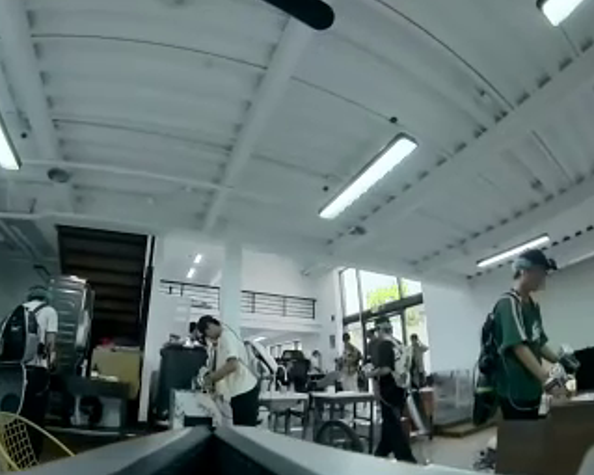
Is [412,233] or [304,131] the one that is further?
[412,233]

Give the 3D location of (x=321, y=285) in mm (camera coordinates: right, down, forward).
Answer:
(495, 945, 5663)

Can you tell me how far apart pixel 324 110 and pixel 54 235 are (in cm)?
351.8

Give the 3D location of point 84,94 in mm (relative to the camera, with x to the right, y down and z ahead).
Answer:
(-1463, -1154, 1615)

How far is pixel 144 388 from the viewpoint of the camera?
94.68 inches

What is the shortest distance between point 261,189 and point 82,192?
204.3cm

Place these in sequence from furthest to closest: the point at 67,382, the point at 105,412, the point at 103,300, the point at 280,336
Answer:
the point at 280,336 → the point at 103,300 → the point at 105,412 → the point at 67,382

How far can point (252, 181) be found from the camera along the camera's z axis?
2.886 metres

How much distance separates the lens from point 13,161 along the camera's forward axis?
4.903ft

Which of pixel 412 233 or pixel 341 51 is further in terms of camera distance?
pixel 412 233

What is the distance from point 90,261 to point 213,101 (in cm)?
283.5

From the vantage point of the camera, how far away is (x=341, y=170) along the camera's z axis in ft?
9.363

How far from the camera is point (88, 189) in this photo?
2.549 metres

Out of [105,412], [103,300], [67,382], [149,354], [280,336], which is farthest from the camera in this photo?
[280,336]

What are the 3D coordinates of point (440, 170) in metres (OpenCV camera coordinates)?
(1.411, -0.665, 2.813)

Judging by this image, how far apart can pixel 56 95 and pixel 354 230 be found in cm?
306.4

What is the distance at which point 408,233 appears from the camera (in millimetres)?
4085

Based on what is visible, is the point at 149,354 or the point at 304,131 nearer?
the point at 304,131

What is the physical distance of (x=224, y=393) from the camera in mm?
2124

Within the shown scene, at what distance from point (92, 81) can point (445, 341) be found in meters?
6.737

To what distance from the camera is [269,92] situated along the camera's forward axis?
181.3cm

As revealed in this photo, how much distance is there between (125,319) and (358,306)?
427.1 centimetres

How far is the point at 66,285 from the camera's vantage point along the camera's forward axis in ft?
7.885
